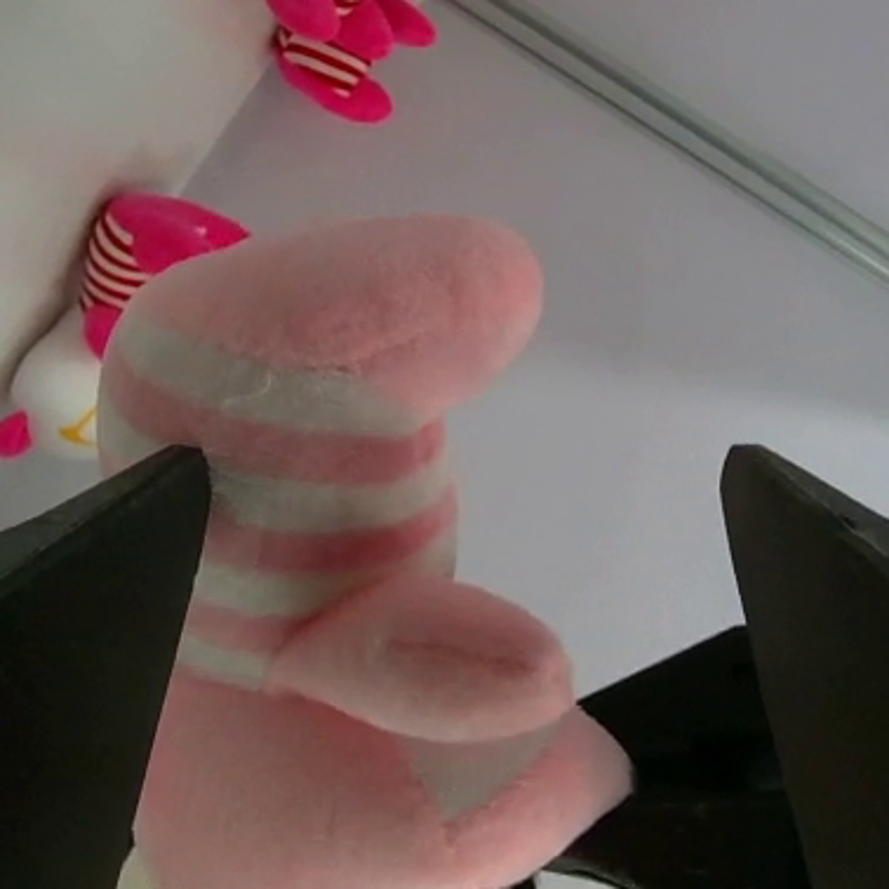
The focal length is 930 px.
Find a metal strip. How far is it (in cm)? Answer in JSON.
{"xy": [617, 88], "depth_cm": 77.1}
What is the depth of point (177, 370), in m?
0.15
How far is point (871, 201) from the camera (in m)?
0.74
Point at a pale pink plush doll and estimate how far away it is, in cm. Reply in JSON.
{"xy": [377, 730], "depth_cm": 16.3}
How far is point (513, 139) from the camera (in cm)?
76.9
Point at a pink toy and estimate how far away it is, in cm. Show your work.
Location: (146, 234)
Edges: (10, 458), (187, 203)
Apparent size = √((187 − 10)² + (458 − 203)²) = 310 px
Actual size ≈ 19.2 cm
Depth = focal length × actual size ÷ apparent size = 930 × 19.2 ÷ 310 = 57.6 cm
